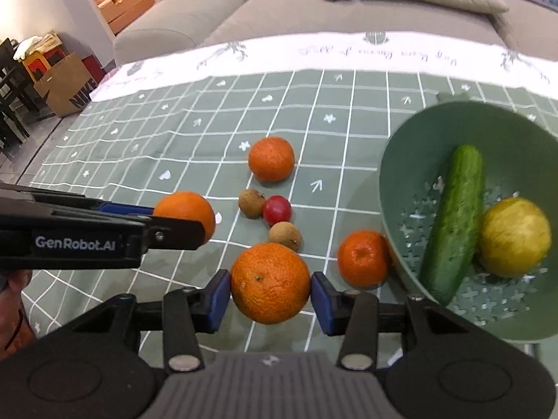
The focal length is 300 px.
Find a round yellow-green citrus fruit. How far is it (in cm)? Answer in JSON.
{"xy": [513, 236], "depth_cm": 15.7}
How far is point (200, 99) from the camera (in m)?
0.443
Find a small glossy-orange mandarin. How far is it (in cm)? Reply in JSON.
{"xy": [363, 258], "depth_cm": 20.5}
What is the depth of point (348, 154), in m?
0.305
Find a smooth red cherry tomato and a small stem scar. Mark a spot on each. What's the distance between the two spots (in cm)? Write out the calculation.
Smooth red cherry tomato: pixel (277, 209), depth ~ 26.3 cm
Small stem scar: pixel (259, 279), depth ~ 13.4 cm
Gap in the image plane ~ 3.3 cm
Depth gap = 26.3 - 13.4 = 12.9 cm
Distance = sqrt(gap in the image plane**2 + depth gap**2) = sqrt(3.3**2 + 12.9**2) = 13.3 cm
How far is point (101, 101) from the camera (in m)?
0.588
